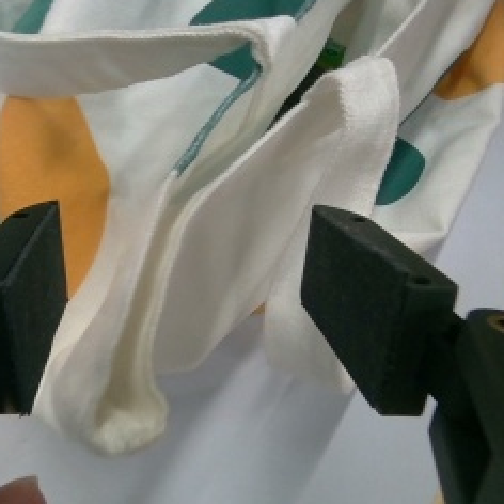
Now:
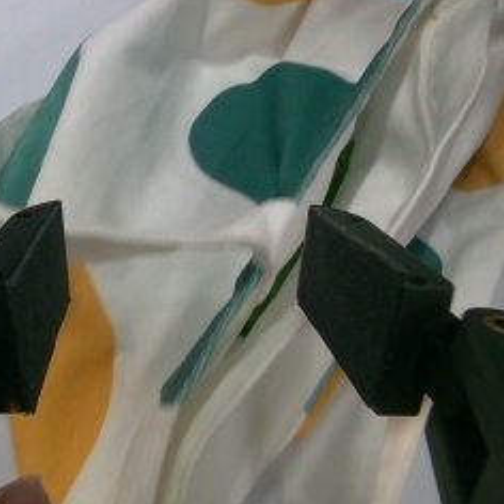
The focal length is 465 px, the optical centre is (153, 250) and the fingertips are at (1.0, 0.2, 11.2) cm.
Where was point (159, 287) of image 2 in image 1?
[155, 143]
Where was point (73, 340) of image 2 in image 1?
[69, 173]
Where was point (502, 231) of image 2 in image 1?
[483, 128]
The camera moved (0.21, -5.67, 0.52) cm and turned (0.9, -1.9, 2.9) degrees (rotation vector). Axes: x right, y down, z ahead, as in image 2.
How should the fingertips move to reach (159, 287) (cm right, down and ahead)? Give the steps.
Match in image 1: (155, 143)
Lens distortion: small
With the camera's turn undone = (155, 143) rotated by (-0.9, 1.9, -2.9) degrees = (165, 150)
Parallax in y = 150 - 287 = -137 px
Pixels from centre = 150 - 250 = -100 px
Depth = (focal length × move down - pixels from centre × move ahead) / parallax = (465 × (-5.67) - (-100) × 0.52) / (-137) = (-2636.55 - (-52)) / (-137) = -2584.55 / (-137) = 18.9 cm
Right of the camera = (x - centre x) × depth / focal length = (159 - 153) × 18.9 / 465 = 0.2 cm
Down from the camera = (y - centre y) × depth / focal length = (287 - 250) × 18.9 / 465 = 1.5 cm
From the fingertips = (right, down, depth) - fingertips = (0.2, 1.5, 18.9) - (1.0, 0.2, 11.2) = (-0.8, 1.3, 7.7) cm
Between the fingers? no
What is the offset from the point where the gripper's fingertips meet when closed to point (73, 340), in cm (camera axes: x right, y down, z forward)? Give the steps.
Match in image 1: (69, 173)
Lens distortion: small
With the camera's turn undone = (69, 173) rotated by (-0.9, 1.9, -2.9) degrees = (81, 185)
Parallax in y = 185 - 340 = -155 px
Pixels from centre = 185 - 250 = -65 px
Depth = (focal length × move down - pixels from centre × move ahead) / parallax = (465 × (-5.67) - (-65) × 0.52) / (-155) = (-2636.55 - (-33.8)) / (-155) = -2602.75 / (-155) = 16.8 cm
Right of the camera = (x - centre x) × depth / focal length = (73 - 153) × 16.8 / 465 = -2.9 cm
Down from the camera = (y - centre y) × depth / focal length = (340 - 250) × 16.8 / 465 = 3.3 cm
From the fingertips = (right, down, depth) - fingertips = (-2.9, 3.3, 16.8) - (1.0, 0.2, 11.2) = (-3.9, 3.1, 5.6) cm
Between the fingers? no
